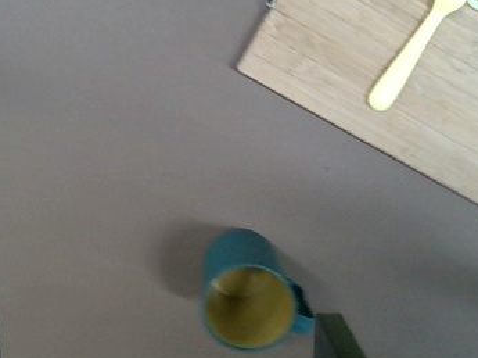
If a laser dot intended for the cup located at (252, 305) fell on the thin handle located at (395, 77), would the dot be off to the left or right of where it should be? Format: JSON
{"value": "right"}
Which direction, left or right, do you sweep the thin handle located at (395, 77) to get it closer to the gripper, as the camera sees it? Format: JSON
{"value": "left"}
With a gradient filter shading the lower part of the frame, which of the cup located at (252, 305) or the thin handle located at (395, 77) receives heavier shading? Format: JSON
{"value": "the cup"}
